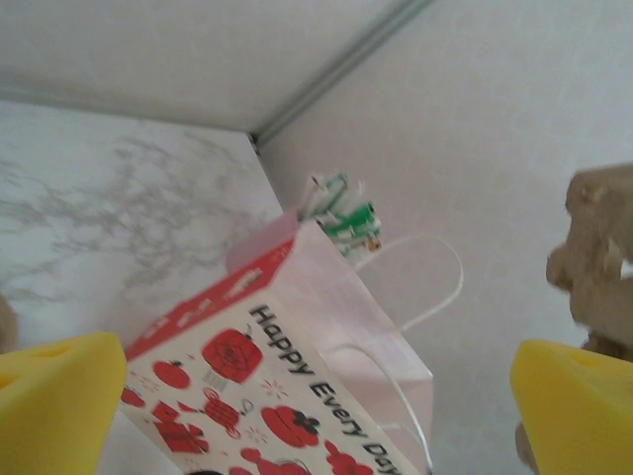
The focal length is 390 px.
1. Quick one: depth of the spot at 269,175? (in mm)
896 mm
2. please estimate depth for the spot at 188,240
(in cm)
58.1 cm
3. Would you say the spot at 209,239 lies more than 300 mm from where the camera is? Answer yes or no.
Yes
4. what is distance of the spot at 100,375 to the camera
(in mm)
85 mm
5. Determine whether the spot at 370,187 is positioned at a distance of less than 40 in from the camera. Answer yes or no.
Yes
